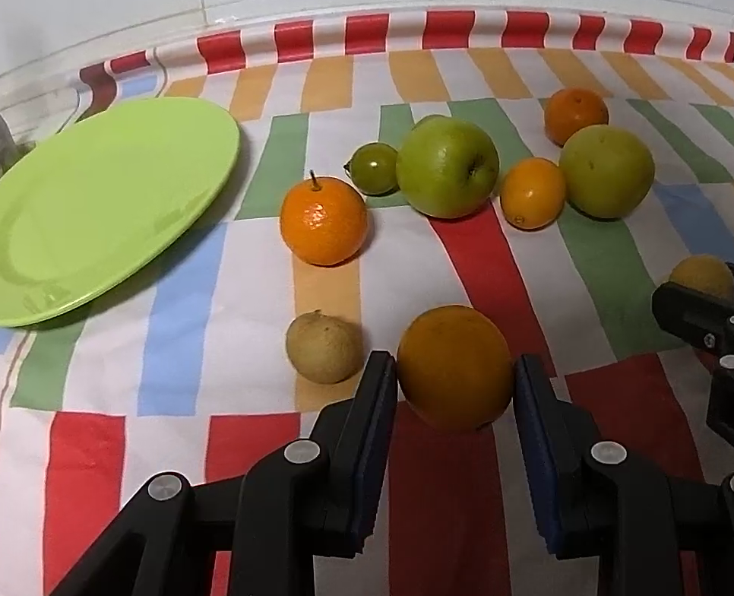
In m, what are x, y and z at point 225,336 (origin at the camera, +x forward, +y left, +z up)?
(0.195, 0.061, -0.017)

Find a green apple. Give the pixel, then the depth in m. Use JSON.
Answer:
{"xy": [449, 167], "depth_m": 0.200}

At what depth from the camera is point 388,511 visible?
0.143 metres

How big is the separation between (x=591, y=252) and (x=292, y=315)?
14.2 centimetres

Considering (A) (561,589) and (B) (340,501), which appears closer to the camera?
(B) (340,501)

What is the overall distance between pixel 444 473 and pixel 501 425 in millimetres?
27

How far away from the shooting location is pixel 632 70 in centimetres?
34.5

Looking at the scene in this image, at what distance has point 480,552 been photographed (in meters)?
0.130

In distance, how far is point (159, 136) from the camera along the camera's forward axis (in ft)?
0.986

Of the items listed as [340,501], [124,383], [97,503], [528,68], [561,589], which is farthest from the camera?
[528,68]

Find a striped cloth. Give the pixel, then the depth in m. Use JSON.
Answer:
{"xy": [216, 307], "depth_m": 0.205}

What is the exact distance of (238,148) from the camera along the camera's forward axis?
25.6cm

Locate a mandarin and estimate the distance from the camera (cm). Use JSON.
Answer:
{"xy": [324, 223], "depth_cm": 19.7}

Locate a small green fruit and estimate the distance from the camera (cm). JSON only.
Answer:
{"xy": [375, 167], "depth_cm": 23.2}

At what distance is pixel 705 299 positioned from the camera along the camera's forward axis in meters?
0.124

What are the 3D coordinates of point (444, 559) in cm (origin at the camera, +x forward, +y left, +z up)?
(13.0, -2.0, -8.3)

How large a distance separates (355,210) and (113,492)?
0.157 metres

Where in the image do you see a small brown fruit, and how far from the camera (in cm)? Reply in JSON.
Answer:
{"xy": [324, 347], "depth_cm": 16.3}

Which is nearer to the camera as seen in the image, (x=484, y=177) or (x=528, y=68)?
(x=484, y=177)

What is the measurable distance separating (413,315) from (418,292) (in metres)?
0.013

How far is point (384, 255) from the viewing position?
216mm

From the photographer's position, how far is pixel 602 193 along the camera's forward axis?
0.646 ft

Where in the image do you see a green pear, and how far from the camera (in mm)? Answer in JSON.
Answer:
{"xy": [605, 171], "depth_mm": 191}
